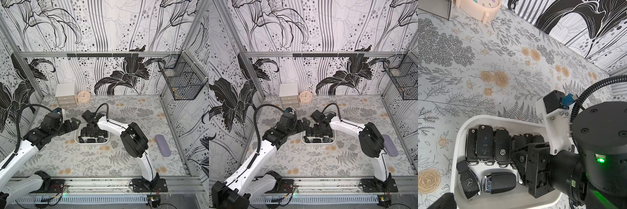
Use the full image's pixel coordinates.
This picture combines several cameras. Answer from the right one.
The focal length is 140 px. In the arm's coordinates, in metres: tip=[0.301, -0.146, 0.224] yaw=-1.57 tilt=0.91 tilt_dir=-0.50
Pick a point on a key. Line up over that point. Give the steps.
Key: at (502, 145)
Going straight down, the gripper lands at: (462, 176)
Offset right in the image ≈ 0.072 m
Offset up in the image ≈ 0.057 m
Image right, in the arm's axes = (cos(yaw), sin(yaw)) = (cos(-1.57), sin(-1.57)) = (0.001, -1.000)
Image up, in the arm's axes = (-sin(yaw), cos(yaw)) = (1.000, 0.001)
Move = offset right · image right + offset up · image up = 0.072 · (0.001, -1.000) + 0.057 · (1.000, 0.001) = (0.057, -0.072) m
Goal = tip + move = (0.301, -0.146) + (0.057, -0.072) = (0.358, -0.218) m
Length of the move = √(0.057² + (-0.072)²) = 0.092 m
Lined up before the move (within 0.02 m)? 0.092 ≥ 0.02, so no
